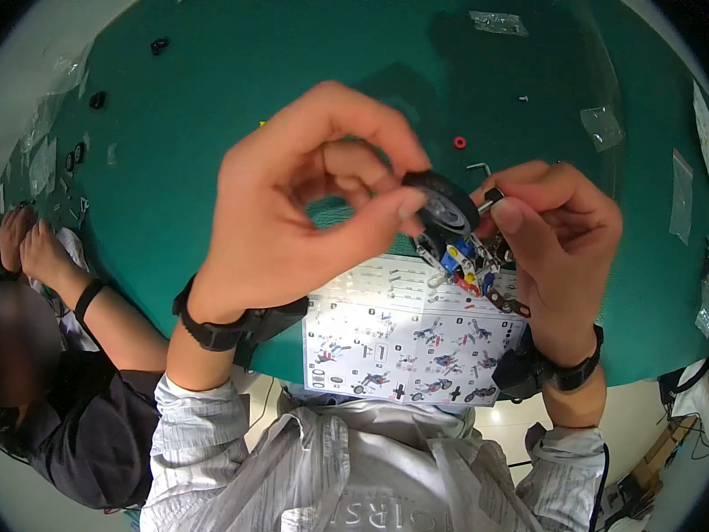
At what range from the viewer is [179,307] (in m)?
0.165

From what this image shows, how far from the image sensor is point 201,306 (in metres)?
0.155

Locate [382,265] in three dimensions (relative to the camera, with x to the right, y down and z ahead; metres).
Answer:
(0.025, 0.000, 0.241)

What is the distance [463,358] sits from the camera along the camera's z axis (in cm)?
25.5

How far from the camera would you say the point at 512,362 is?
18.7cm

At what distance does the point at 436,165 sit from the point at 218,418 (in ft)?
1.099

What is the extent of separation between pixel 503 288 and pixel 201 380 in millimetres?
290

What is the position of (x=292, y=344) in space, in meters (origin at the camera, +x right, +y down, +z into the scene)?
(-0.067, 0.085, 0.284)

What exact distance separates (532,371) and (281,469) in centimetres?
29.4

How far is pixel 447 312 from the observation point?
9.57 inches

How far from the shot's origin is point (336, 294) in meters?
0.256

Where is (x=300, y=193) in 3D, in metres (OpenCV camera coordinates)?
(-0.029, -0.040, 0.143)

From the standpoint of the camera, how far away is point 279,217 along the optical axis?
0.109 metres

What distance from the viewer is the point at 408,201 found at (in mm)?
112

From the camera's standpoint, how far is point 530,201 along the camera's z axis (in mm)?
102
